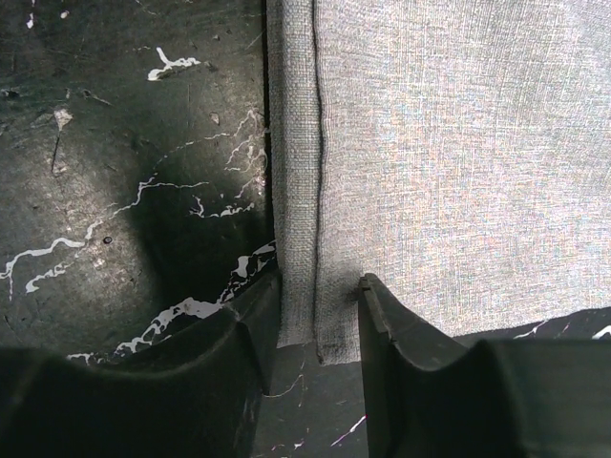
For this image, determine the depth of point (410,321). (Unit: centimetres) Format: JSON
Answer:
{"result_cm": 9.4}
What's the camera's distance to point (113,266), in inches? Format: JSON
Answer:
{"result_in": 5.4}
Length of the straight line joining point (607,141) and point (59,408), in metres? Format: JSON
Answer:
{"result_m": 0.206}
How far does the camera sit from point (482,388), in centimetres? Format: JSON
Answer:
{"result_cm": 3.7}
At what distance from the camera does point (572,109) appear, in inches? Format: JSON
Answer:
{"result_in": 6.3}
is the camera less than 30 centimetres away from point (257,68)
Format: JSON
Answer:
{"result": true}
